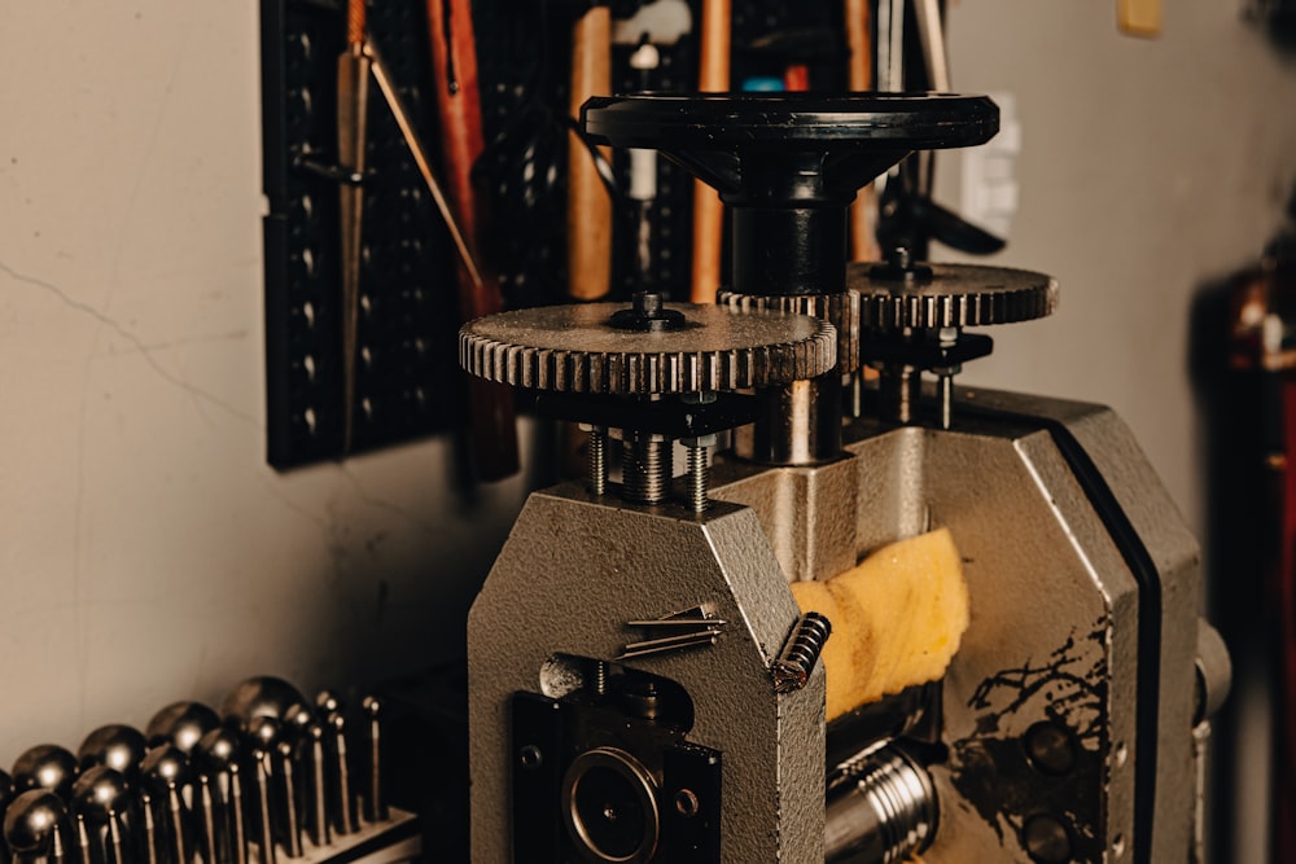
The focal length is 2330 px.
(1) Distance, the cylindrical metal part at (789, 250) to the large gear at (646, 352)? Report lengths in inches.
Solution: 3.8in
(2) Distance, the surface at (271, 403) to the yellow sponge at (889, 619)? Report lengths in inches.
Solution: 7.9in
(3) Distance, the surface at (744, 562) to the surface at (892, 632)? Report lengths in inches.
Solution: 3.9in
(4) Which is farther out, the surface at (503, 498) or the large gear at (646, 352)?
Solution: the surface at (503, 498)
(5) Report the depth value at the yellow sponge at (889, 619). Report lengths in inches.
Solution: 26.2in
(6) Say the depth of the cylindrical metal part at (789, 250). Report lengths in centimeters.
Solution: 64.3cm
